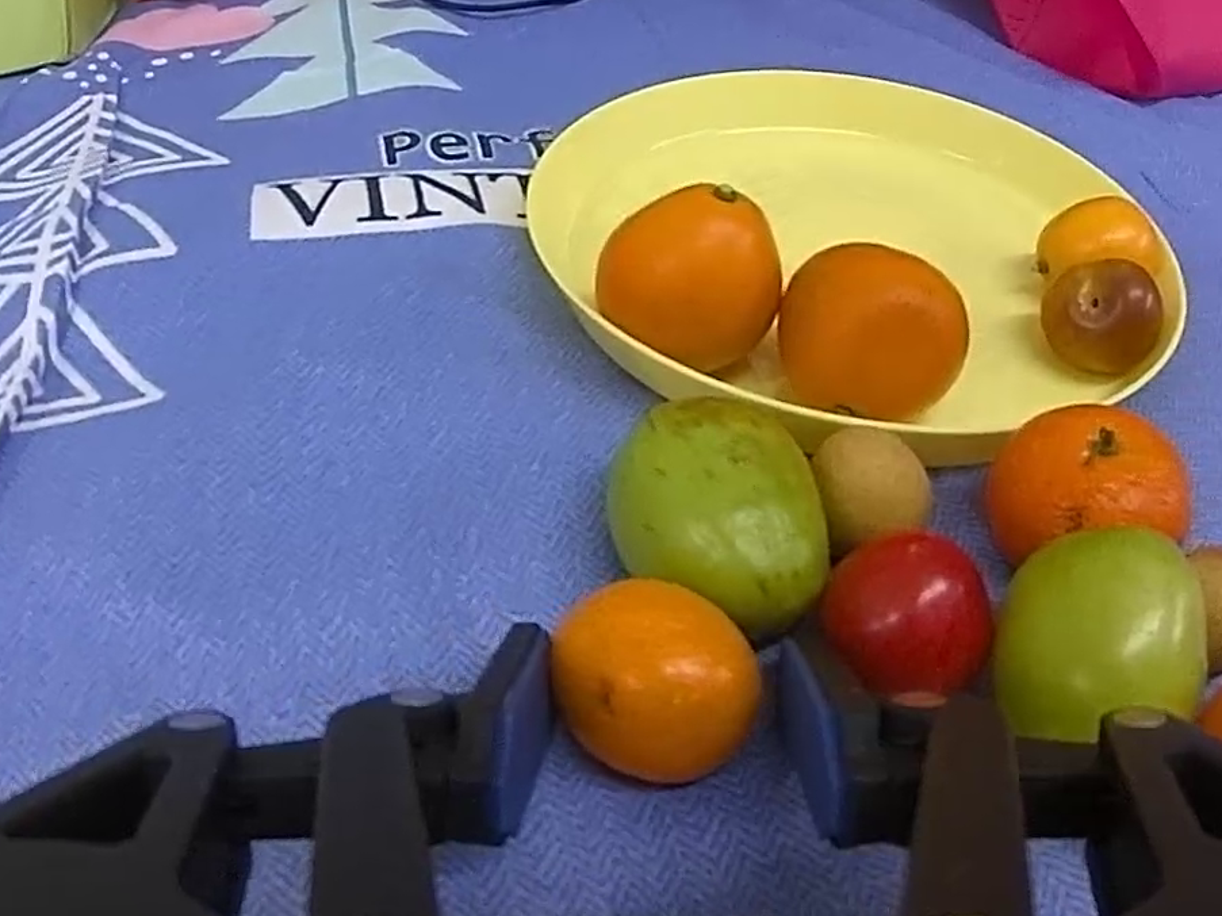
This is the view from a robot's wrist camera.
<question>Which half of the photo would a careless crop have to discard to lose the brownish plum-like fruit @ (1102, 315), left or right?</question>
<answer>Right</answer>
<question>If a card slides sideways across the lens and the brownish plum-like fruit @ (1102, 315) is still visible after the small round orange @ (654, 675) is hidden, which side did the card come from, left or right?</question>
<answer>Left</answer>
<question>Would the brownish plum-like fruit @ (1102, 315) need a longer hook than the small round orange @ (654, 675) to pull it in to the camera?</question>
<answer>Yes</answer>
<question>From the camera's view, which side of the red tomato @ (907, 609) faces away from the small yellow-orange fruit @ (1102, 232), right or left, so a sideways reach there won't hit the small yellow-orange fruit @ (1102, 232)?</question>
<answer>Left</answer>
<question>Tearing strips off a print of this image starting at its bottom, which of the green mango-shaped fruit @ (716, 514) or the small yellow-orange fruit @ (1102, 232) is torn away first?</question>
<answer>The green mango-shaped fruit</answer>
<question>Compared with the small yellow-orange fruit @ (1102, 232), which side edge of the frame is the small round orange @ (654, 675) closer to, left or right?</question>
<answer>Left</answer>
